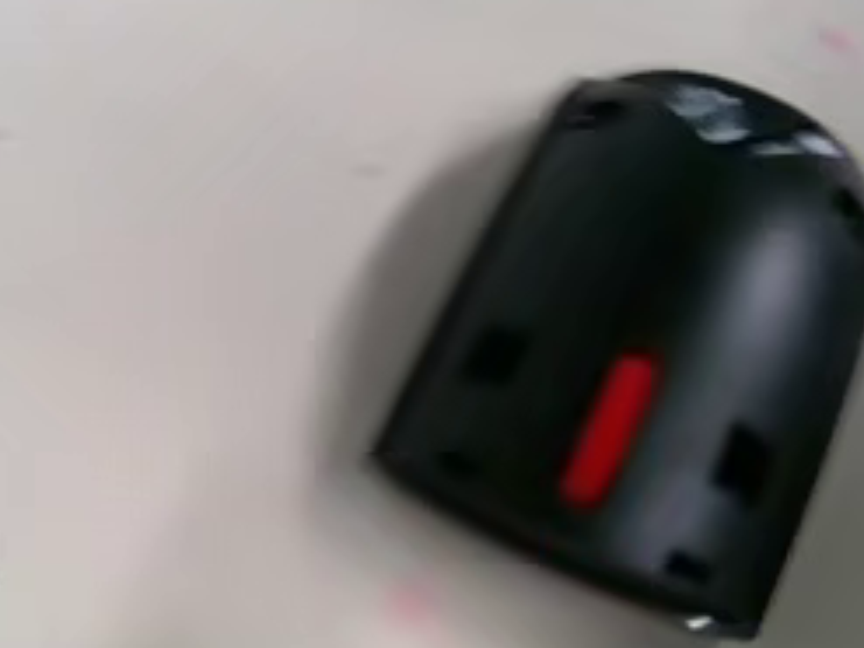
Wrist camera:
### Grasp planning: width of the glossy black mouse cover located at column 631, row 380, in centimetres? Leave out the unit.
5.7

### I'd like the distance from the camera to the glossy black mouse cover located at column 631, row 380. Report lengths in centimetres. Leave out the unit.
18.5

